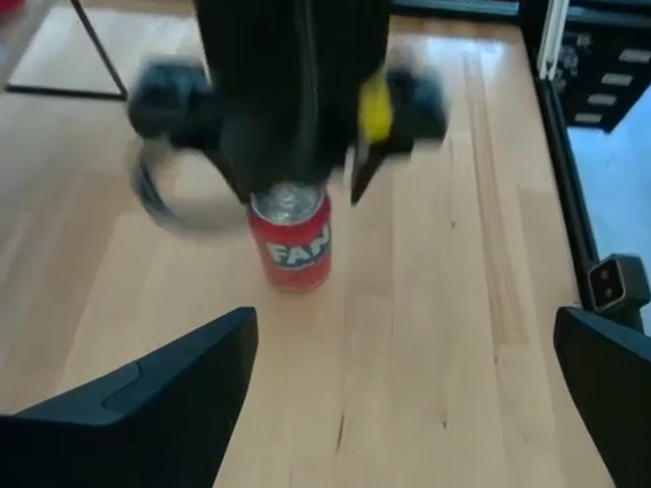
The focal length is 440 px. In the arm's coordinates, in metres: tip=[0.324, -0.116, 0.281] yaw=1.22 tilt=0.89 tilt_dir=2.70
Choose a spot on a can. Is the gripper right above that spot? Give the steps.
Can: at (292, 244)
Spot straight below the gripper: (339, 453)
Error right in the image: about -0.044 m
Error up in the image: about 0.135 m
Image right, in the arm's axes = (cos(yaw), sin(yaw)) = (cos(1.22), sin(1.22)) = (0.344, 0.939)
Image up, in the arm's axes = (-sin(yaw), cos(yaw)) = (-0.939, 0.344)
Move = error right * image right + error up * image up = -0.044 * (0.344, 0.939) + 0.135 * (-0.939, 0.344) = (-0.142, 0.005) m
Target = tip + move = (0.324, -0.116) + (-0.142, 0.005) = (0.182, -0.111) m
Distance to move = sqrt((-0.142)^2 + 0.005^2) = 0.142 m
Lined up (within 0.02 m)? 0.142 >= 0.02, so no
